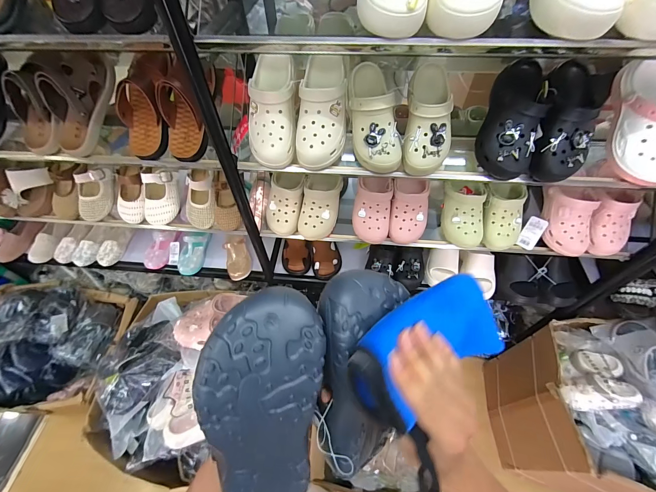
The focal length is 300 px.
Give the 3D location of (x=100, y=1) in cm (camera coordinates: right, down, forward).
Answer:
(-38.4, -41.1, 49.7)

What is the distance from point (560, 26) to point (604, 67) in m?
0.850

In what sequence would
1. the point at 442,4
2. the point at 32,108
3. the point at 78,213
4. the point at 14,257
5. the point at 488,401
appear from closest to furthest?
the point at 442,4 < the point at 32,108 < the point at 78,213 < the point at 14,257 < the point at 488,401

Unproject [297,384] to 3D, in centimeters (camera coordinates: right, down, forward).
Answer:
(-2.5, 11.5, 24.6)

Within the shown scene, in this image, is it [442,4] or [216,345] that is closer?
[216,345]

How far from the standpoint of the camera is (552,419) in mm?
984

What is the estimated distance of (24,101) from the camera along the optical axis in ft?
2.324

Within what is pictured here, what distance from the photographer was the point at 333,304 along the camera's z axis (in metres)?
0.252

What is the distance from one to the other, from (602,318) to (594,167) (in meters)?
0.628

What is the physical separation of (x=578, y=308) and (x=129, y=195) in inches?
62.98

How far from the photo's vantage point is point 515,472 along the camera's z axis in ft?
4.172

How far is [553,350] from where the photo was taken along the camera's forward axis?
1.022 meters

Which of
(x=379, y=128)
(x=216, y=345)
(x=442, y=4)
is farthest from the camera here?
(x=379, y=128)

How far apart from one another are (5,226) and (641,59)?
2115 mm

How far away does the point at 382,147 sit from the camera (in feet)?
2.017

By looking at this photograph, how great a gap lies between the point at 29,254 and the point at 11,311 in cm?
23.9

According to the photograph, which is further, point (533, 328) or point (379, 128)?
point (533, 328)

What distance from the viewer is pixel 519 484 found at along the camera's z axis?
49.78 inches

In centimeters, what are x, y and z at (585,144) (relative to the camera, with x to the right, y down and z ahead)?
(49.9, -19.7, 57.2)

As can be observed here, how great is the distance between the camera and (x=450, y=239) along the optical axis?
0.844 meters

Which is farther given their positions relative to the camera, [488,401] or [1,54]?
[488,401]

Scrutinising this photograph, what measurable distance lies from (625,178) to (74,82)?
1.249 meters

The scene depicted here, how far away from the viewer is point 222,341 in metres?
0.220
